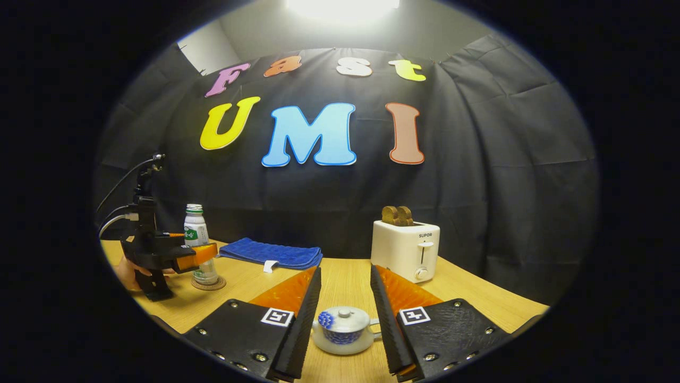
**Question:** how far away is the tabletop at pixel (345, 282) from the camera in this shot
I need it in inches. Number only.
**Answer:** 15.1

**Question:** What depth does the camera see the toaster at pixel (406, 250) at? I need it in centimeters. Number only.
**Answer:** 33.1

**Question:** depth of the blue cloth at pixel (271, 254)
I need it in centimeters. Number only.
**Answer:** 50.0

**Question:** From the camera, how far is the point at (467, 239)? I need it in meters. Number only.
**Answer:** 0.489

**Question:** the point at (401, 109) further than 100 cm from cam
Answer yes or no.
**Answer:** No

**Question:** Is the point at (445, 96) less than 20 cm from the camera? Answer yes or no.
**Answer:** No

